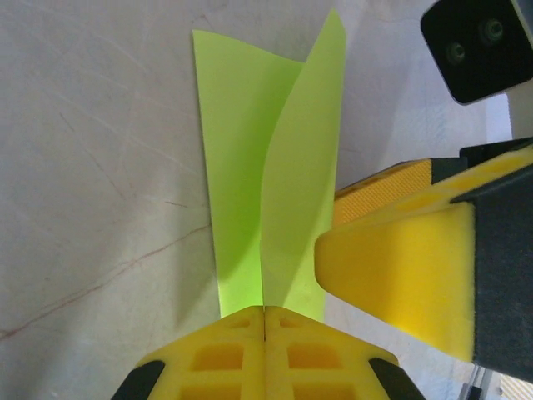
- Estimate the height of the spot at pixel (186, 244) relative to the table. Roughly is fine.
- about 0 cm
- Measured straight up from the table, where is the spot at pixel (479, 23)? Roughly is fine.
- about 6 cm
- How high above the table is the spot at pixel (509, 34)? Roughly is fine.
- about 7 cm
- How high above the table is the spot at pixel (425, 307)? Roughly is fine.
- about 6 cm
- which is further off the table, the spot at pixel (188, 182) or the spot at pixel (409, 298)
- the spot at pixel (409, 298)
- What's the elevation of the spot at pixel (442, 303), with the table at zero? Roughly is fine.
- about 6 cm
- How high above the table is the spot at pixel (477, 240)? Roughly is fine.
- about 7 cm
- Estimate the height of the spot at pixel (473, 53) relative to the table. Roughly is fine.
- about 5 cm
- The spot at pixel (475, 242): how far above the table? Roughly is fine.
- about 7 cm
